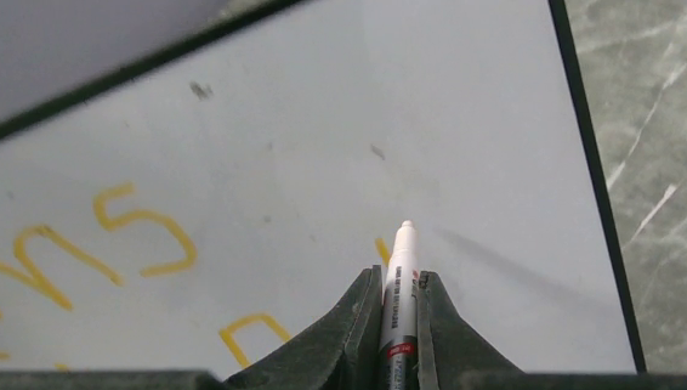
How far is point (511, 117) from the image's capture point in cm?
19.3

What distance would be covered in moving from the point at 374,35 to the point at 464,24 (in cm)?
3.1

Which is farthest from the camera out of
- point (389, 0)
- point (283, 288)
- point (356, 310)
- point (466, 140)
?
point (283, 288)

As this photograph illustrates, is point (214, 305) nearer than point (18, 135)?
No

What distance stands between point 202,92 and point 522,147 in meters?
0.117

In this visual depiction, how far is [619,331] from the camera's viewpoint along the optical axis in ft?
0.785

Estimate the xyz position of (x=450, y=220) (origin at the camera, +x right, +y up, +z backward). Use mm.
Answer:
(44, -10, -210)

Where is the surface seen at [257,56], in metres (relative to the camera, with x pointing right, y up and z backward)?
(-0.027, 0.045, -0.181)

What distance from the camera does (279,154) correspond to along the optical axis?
0.196m

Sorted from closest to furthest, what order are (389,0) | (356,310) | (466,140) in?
(356,310) → (389,0) → (466,140)

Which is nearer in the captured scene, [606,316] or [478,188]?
[478,188]

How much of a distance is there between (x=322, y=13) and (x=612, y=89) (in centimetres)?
33.4

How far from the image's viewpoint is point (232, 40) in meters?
0.179

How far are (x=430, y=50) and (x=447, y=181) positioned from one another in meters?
0.050

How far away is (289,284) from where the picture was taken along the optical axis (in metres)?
0.218

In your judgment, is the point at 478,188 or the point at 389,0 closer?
the point at 389,0

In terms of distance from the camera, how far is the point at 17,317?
0.714ft

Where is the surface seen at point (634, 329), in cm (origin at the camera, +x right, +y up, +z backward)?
(14.5, -6.7, -24.2)

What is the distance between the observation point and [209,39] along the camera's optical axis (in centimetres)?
17.9

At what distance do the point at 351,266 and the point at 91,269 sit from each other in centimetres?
9.7

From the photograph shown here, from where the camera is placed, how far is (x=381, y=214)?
0.207 meters

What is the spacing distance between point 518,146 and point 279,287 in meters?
0.111

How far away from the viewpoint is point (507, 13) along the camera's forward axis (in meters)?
0.178
